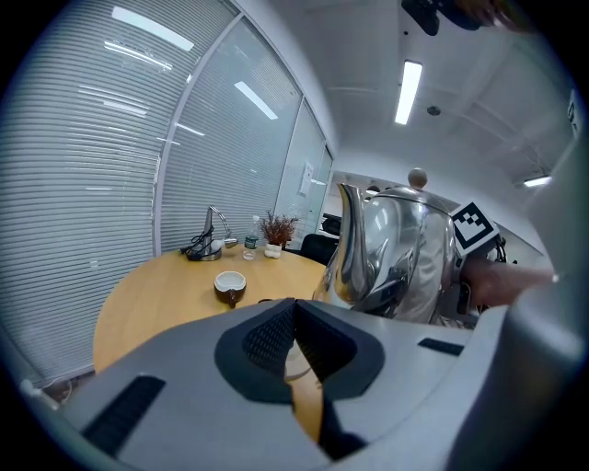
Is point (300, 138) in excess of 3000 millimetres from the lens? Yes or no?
no
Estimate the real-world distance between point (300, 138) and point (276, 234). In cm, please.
Best guess: 139.4 centimetres.
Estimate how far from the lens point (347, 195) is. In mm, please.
The depth is 82 millimetres.
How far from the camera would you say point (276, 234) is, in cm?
Maybe 73.5 centimetres.
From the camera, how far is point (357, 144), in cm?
The depth is 284.2 centimetres.
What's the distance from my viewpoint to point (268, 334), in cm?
Its depth is about 7.2 centimetres.
